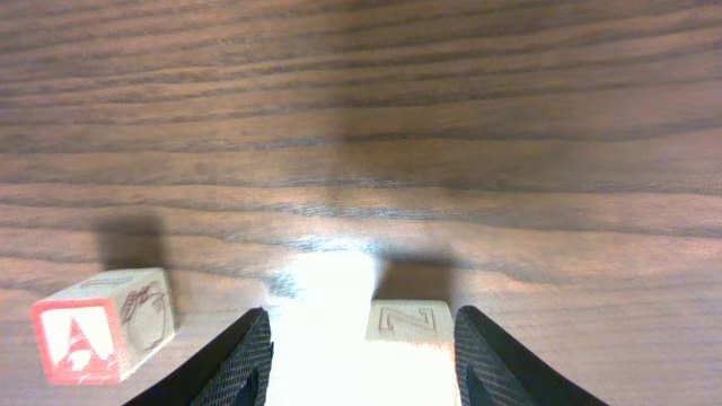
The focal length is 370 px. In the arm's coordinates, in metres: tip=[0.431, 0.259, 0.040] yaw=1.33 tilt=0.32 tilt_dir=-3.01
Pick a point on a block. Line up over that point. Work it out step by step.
Block: at (104, 320)
Spot straight below the gripper: (371, 277)
Offset right in the image ≈ -0.085 m
Offset up in the image ≈ -0.009 m
Image right, in the arm's axes = (cos(yaw), sin(yaw)) = (cos(1.33), sin(1.33)) = (0.238, 0.971)
Image up, in the arm's axes = (-sin(yaw), cos(yaw)) = (-0.971, 0.238)
Move = offset right × image right + offset up × image up = -0.085 × (0.238, 0.971) + (-0.009) × (-0.971, 0.238) = (-0.011, -0.085) m
Target = tip + move = (0.431, 0.259) + (-0.011, -0.085) = (0.420, 0.174) m
Distance to move = √((-0.011)² + (-0.085)²) = 0.086 m
Lined up to begin with (within 0.02 m)? 0.086 ≥ 0.02, so no
